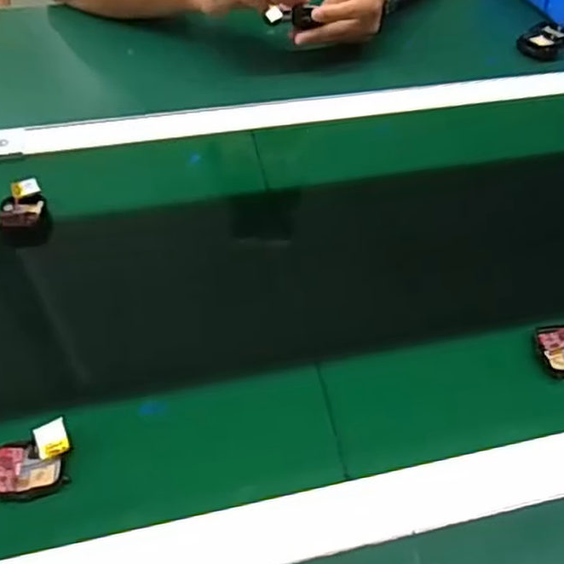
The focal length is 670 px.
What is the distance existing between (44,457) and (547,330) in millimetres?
355

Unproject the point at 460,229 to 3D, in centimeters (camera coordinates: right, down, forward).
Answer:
(16.9, -4.9, 61.3)

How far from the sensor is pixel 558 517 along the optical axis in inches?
15.00

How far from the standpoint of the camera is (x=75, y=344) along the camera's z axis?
0.893 m

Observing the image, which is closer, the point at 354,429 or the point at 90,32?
the point at 354,429

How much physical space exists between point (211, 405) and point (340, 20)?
0.461 m

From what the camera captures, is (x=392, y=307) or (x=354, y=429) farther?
(x=392, y=307)

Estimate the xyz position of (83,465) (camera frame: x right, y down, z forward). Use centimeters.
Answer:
(-12.3, 11.5, 43.2)

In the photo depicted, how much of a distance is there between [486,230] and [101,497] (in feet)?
1.283

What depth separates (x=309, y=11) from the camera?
71.9 centimetres

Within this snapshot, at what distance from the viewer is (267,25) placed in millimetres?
843

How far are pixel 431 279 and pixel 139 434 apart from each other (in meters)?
0.319

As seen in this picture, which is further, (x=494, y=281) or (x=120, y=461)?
(x=494, y=281)

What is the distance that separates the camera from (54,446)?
0.431 meters

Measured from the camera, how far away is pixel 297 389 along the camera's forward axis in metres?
0.467

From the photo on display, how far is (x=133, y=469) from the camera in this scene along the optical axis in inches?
17.05

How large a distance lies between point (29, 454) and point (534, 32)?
72.9 cm

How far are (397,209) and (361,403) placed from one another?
0.252 m

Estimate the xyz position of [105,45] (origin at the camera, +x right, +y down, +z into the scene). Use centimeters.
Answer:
(-23.0, -31.2, 92.0)

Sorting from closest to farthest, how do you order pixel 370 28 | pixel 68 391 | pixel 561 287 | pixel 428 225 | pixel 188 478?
1. pixel 188 478
2. pixel 561 287
3. pixel 428 225
4. pixel 370 28
5. pixel 68 391

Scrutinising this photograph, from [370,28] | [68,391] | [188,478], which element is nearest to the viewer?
[188,478]

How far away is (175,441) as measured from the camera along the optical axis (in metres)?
0.446

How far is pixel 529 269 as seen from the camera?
57.5cm
